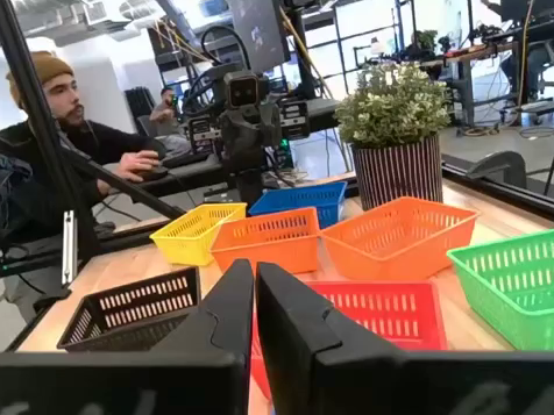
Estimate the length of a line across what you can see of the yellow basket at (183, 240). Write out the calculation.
Real span: about 16.2 cm
Edge pixels: (166, 258), (245, 208)
Span in the image = sqrt((245 - 166)^2 + (258 - 208)^2) = 93 px
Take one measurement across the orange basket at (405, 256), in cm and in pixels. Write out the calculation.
Real span: about 16.3 cm
Edge pixels: (324, 238), (469, 238)
Span in the image = 469 - 324 = 145 px
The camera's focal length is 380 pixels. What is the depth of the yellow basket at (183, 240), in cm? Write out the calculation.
Distance = focal length * real span / span in the image = 380 * 16.2 / 93 = 66.2 cm
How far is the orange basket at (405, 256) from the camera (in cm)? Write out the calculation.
Distance = focal length * real span / span in the image = 380 * 16.3 / 145 = 42.7 cm
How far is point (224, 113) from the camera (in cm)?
55.2
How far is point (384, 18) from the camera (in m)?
3.349
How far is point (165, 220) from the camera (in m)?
0.840
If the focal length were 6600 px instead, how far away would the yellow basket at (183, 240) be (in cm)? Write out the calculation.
Distance = focal length * real span / span in the image = 6600 * 16.2 / 93 = 1149.7 cm
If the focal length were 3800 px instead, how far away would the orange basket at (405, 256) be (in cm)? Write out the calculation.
Distance = focal length * real span / span in the image = 3800 * 16.3 / 145 = 427.2 cm
